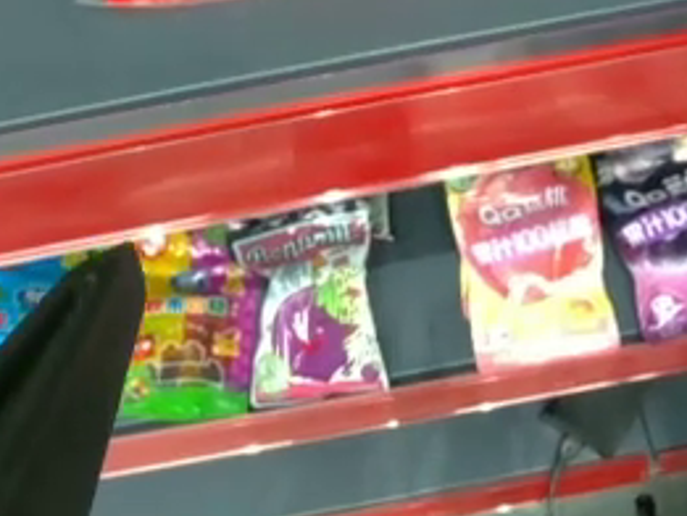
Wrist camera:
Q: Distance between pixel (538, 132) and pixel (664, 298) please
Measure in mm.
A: Just about 402 mm.
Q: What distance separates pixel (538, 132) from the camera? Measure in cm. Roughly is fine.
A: The depth is 29 cm.
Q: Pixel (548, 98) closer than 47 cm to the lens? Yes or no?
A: Yes.
